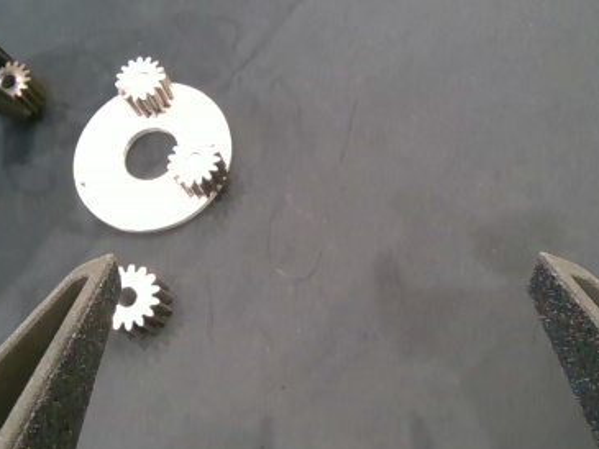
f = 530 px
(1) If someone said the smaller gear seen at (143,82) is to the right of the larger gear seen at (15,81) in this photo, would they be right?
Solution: Yes.
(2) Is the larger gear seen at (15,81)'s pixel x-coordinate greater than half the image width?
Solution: No.
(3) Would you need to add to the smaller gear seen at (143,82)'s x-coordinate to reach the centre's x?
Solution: Yes.
